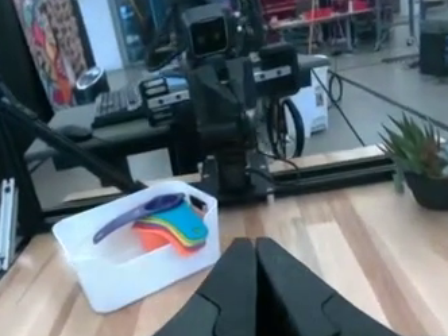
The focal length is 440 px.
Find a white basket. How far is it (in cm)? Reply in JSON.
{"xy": [123, 274], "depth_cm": 51.1}
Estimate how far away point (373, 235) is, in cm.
57.7
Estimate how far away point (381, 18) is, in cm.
488.1
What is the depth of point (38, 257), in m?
0.682
